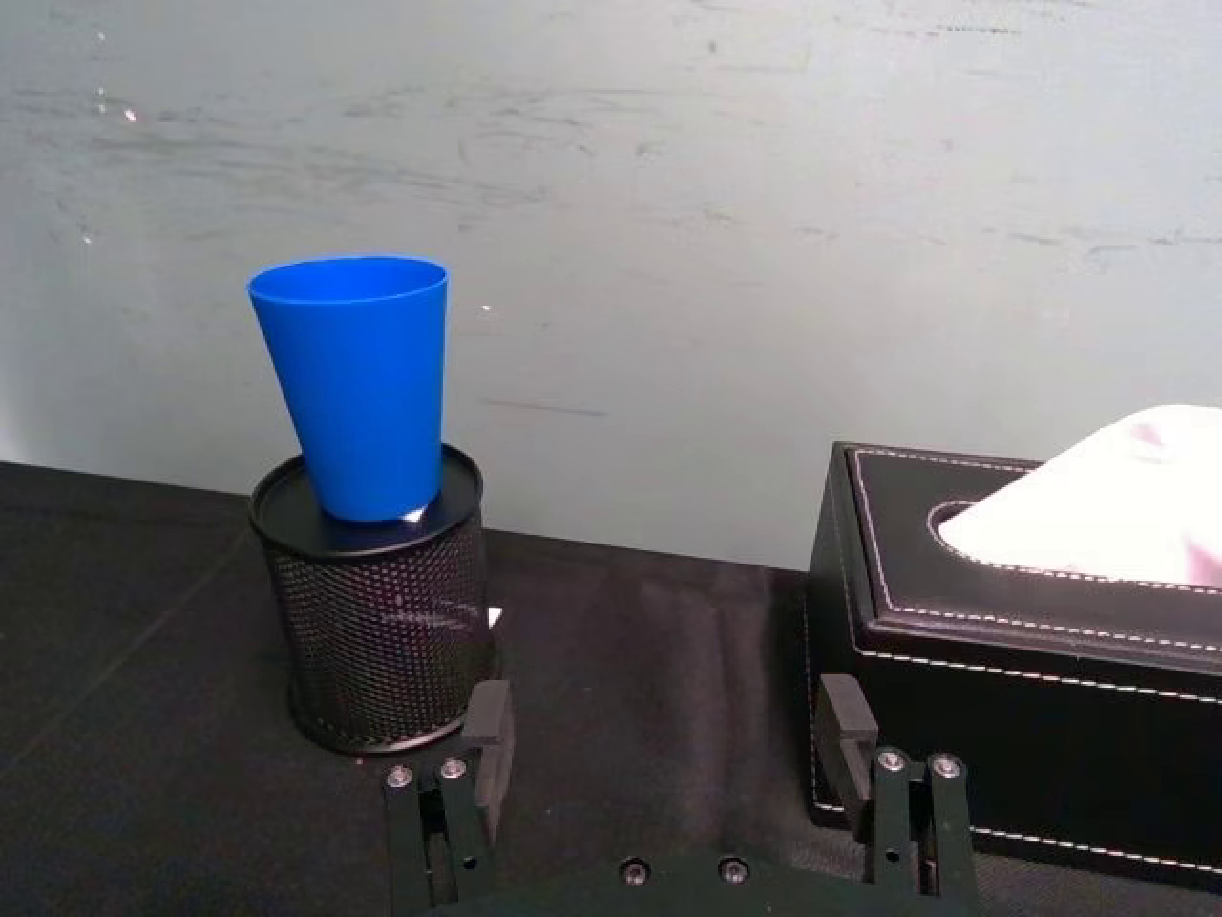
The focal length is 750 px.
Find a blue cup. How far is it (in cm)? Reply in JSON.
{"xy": [354, 325], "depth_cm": 22.3}
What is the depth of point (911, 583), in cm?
24.6
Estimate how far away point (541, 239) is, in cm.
62.1
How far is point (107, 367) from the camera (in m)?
0.79
